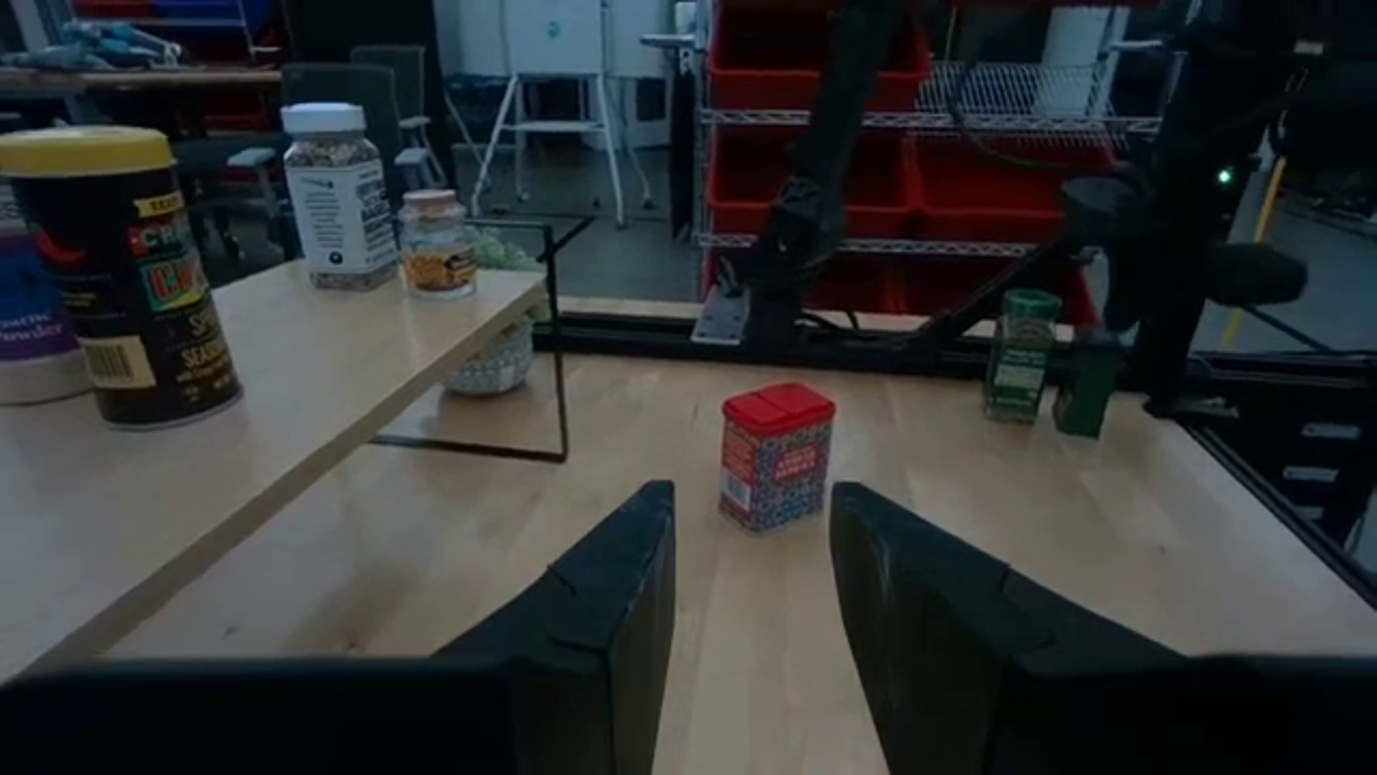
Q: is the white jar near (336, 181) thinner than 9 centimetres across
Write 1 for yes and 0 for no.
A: 1
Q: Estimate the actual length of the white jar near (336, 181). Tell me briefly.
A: 10.8 centimetres end to end.
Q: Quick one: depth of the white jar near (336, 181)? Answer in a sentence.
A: It's roughly 40.7 centimetres from the lens.
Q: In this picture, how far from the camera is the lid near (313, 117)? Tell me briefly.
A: Around 40.0 centimetres.
